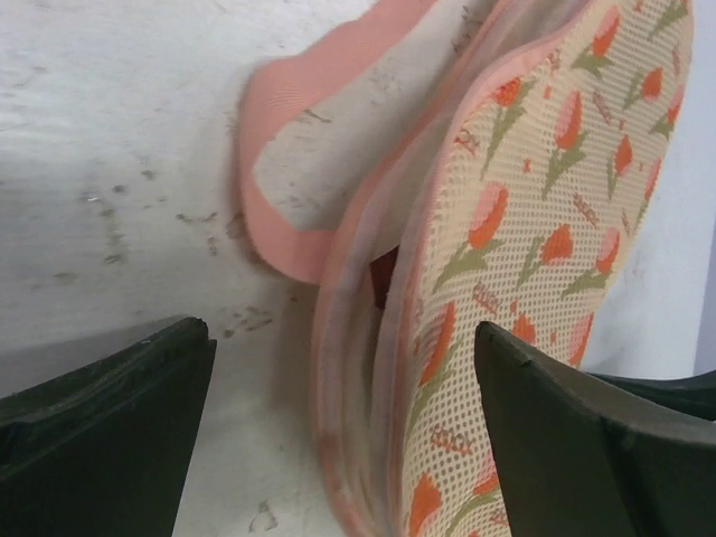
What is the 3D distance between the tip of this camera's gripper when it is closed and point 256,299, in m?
0.036

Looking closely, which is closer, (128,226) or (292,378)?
(128,226)

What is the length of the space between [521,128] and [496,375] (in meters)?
0.101

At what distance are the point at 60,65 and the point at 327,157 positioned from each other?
8.7 centimetres

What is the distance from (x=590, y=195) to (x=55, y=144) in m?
0.209

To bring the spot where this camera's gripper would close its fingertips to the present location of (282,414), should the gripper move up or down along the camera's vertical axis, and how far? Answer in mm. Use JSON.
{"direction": "down", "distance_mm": 36}

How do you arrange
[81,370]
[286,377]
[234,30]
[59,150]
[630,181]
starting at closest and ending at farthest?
[81,370] < [59,150] < [234,30] < [286,377] < [630,181]

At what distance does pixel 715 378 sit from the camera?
0.321 m

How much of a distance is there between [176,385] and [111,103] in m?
0.077

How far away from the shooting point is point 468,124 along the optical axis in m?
0.149

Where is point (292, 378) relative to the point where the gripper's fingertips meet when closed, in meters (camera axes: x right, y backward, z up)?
(-0.019, -0.033, -0.023)

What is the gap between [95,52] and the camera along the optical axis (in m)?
0.125

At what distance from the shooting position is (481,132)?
15.4cm

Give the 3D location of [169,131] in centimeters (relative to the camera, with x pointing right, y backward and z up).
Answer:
(-5.5, -14.0, 4.0)

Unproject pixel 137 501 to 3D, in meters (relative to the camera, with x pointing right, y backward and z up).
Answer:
(-0.046, -0.098, -0.048)

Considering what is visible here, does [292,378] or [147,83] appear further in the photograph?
[292,378]

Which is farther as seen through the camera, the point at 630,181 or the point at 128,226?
the point at 630,181

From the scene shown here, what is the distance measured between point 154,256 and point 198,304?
0.068 feet

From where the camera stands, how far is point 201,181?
5.87 inches

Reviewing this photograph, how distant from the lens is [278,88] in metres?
0.162

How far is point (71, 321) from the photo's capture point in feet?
0.423

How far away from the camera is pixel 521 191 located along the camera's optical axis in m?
0.187

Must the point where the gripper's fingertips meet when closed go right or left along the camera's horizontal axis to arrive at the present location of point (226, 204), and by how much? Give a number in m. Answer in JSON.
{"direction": "left", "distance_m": 0.037}

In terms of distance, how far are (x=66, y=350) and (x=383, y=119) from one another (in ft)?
0.454

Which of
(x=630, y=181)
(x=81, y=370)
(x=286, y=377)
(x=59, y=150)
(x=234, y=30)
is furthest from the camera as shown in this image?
(x=630, y=181)

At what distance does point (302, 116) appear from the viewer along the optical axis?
6.70 inches

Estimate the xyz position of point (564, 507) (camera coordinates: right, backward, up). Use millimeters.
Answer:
(35, -82, -41)
